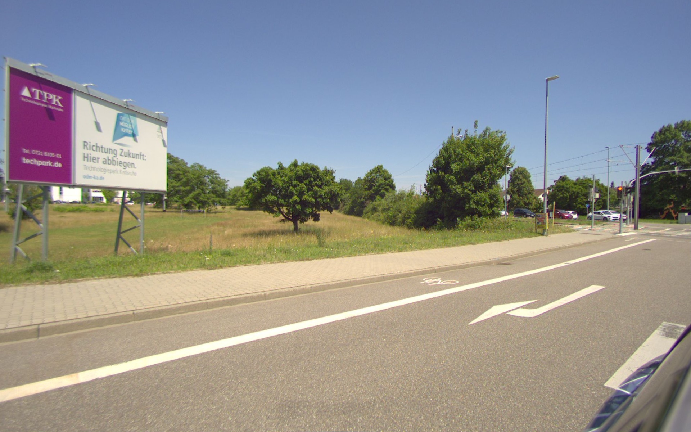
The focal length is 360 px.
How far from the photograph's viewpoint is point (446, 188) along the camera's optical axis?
1616 inches

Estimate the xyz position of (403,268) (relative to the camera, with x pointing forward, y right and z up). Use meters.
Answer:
(8.93, 1.57, -1.37)

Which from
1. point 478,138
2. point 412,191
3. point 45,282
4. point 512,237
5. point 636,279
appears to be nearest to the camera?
point 45,282

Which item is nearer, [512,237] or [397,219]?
[512,237]

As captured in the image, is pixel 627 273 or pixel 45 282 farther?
pixel 627 273

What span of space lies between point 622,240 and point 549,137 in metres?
6.35

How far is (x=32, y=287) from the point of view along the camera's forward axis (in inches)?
233

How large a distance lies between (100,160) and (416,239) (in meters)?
14.1

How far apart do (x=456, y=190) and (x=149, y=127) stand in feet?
91.0

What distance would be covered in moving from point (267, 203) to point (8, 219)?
146 ft

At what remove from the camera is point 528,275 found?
892cm

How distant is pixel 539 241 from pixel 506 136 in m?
20.8

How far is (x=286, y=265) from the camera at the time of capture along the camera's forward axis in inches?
345

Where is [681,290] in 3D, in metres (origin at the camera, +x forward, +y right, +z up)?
(7.02, 6.69, -1.48)

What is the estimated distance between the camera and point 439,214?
40963mm

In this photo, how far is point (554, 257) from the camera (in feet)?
40.4

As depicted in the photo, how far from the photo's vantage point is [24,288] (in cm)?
588

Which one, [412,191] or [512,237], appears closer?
[512,237]

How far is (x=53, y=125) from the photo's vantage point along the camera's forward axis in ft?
44.3

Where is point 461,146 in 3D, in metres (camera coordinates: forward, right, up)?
(38.76, 13.13, 6.85)

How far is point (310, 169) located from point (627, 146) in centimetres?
2780

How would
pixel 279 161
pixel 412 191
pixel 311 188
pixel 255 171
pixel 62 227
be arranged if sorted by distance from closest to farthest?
pixel 255 171, pixel 279 161, pixel 311 188, pixel 62 227, pixel 412 191

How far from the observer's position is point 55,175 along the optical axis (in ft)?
44.7
